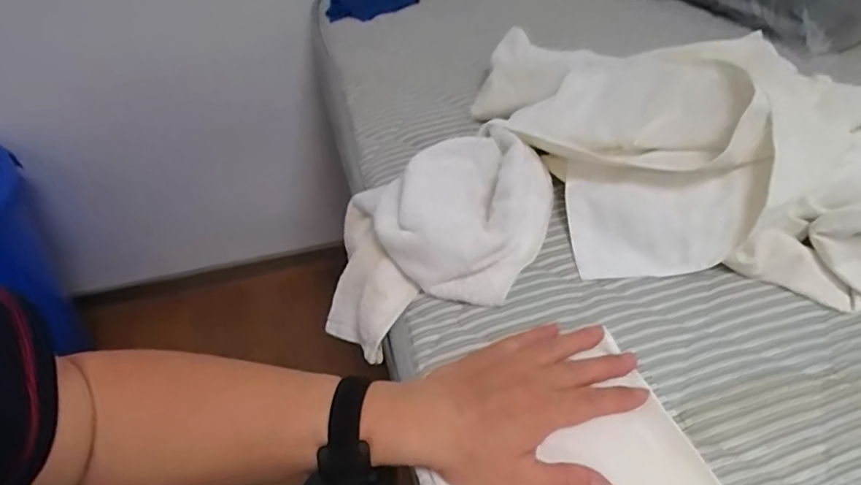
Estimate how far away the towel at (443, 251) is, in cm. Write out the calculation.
Edge pixels: (332, 301), (553, 194)
True size ~ 25.7 cm
Apparent size = sqrt((553 - 332)**2 + (301 - 194)**2) = 246 px
Focal length ~ 540 px
Depth = focal length * true size / apparent size = 540 * 25.7 / 246 = 56.4 cm
